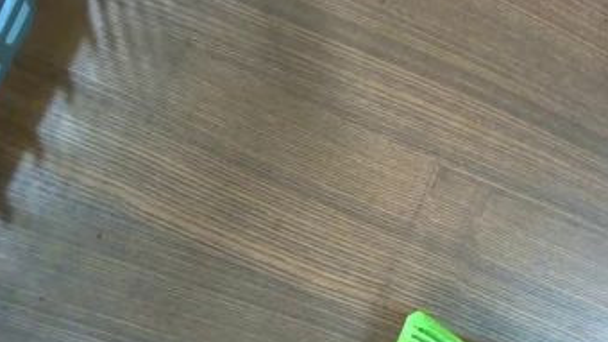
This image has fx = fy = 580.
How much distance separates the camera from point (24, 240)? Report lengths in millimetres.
319
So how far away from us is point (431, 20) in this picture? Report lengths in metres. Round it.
0.36
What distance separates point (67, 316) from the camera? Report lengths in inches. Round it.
13
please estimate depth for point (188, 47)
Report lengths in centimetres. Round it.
33
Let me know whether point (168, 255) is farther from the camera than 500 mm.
No.
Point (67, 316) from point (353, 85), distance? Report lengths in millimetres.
208
